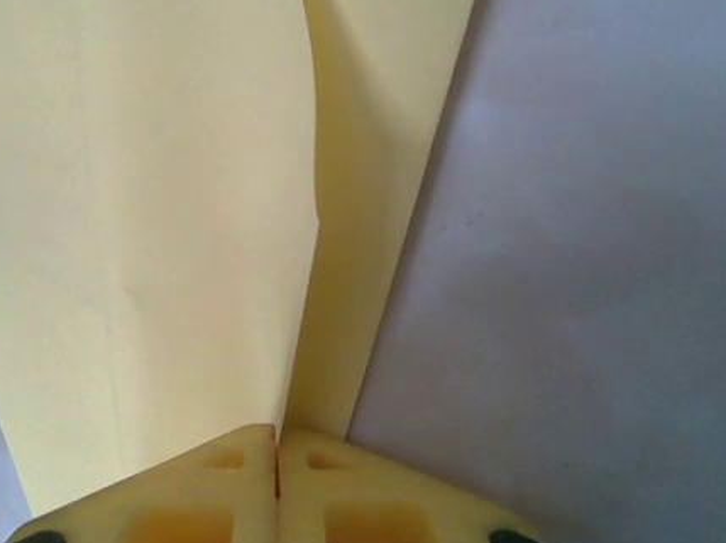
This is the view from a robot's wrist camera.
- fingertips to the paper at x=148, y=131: 50 mm
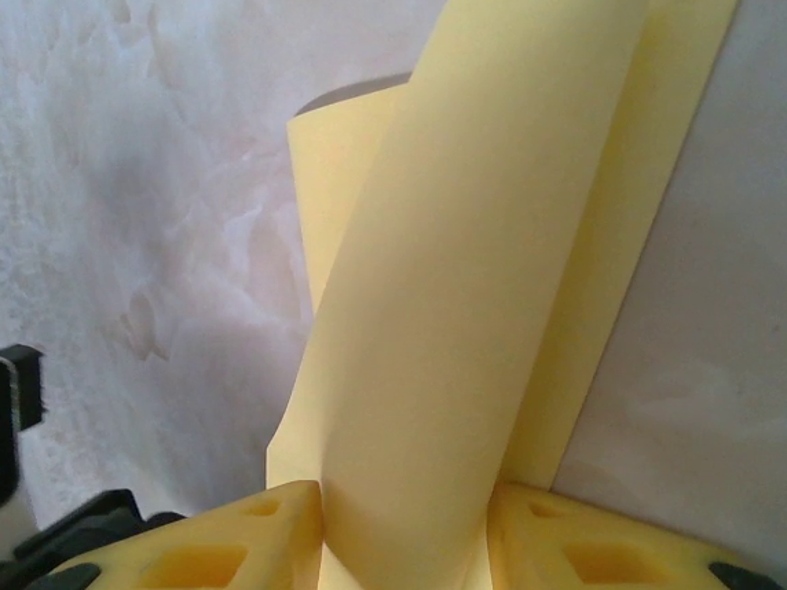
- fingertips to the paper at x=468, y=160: 59 mm
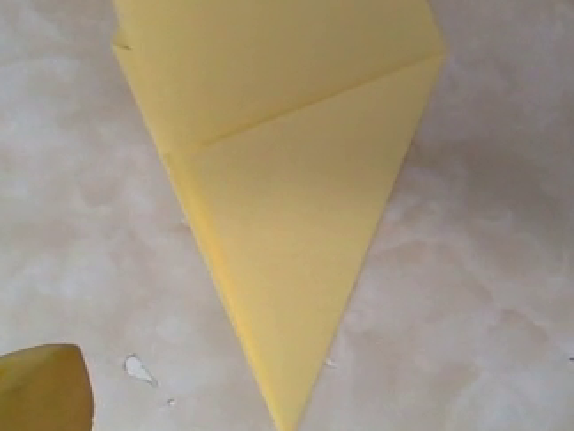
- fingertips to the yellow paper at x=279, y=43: 140 mm
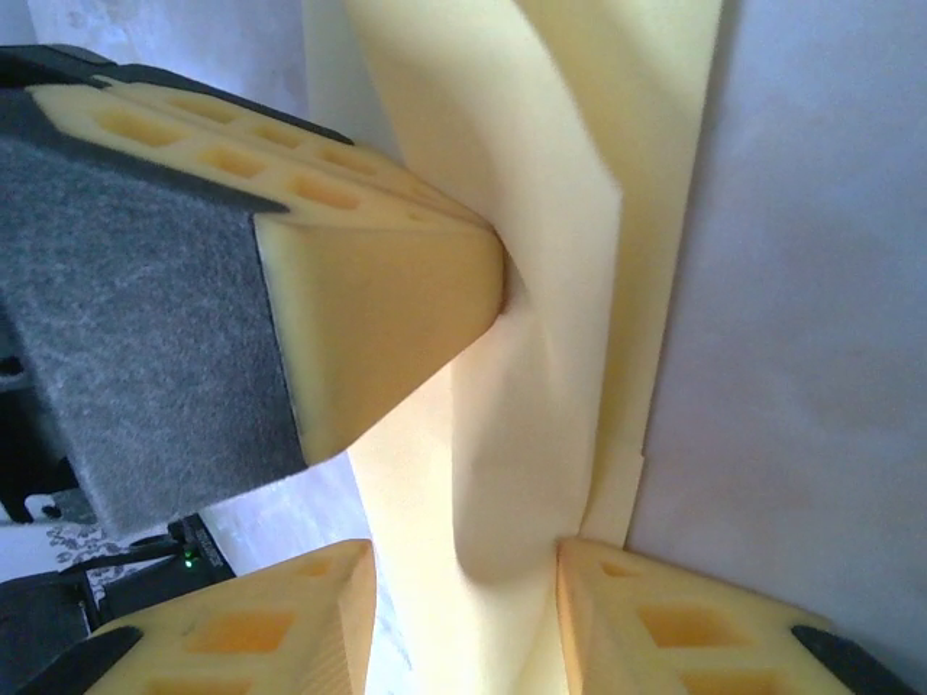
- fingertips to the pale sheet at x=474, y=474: 21 mm
